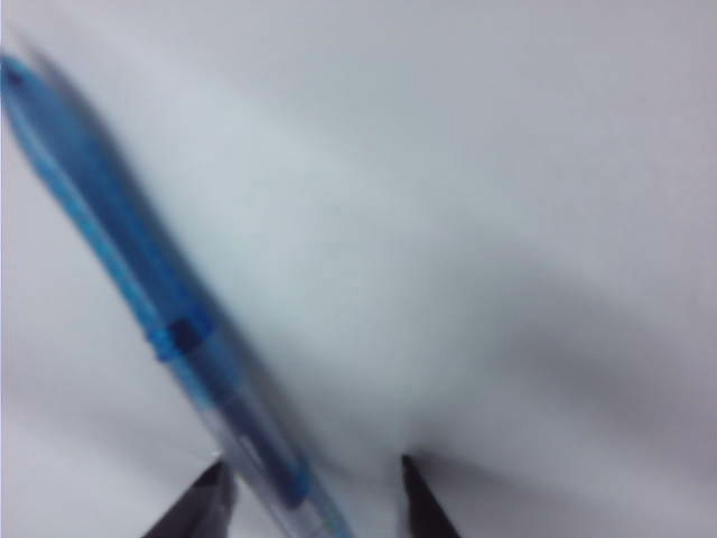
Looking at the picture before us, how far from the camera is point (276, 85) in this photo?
0.08m

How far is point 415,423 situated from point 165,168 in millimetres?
64

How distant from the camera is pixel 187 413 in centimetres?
10.6

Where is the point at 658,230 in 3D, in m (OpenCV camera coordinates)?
(0.044, -0.006, 0.076)

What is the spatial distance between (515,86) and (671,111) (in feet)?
0.07

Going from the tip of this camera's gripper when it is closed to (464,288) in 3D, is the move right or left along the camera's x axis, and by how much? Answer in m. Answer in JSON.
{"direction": "right", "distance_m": 0.026}

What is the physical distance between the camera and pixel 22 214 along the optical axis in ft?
0.31

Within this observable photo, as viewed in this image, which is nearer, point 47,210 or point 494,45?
point 494,45

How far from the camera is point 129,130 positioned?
0.274 feet

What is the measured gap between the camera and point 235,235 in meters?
0.09

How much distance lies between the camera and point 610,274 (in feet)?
0.26

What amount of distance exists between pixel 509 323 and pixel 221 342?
0.05 meters

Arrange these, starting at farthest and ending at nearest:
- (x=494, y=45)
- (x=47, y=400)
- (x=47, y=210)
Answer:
(x=47, y=400)
(x=47, y=210)
(x=494, y=45)

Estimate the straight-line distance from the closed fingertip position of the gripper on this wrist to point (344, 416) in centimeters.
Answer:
1.0

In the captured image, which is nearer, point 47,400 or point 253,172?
point 253,172

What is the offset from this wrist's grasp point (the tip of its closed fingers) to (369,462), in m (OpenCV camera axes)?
(0.010, 0.002, 0.008)

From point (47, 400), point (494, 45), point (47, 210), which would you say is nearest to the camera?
point (494, 45)

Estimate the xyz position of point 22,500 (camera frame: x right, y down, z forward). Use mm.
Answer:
(-86, 59, 128)

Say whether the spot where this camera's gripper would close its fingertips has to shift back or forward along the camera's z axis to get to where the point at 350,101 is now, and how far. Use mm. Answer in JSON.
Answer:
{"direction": "back", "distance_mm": 20}

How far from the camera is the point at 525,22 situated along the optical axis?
68 millimetres

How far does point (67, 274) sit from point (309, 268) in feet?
0.16

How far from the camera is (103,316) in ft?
0.33

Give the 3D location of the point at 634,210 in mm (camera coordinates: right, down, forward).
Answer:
(40, -8, 75)

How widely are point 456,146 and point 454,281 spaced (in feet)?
0.07

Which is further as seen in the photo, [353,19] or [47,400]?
[47,400]

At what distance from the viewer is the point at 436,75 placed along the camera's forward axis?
7.2cm
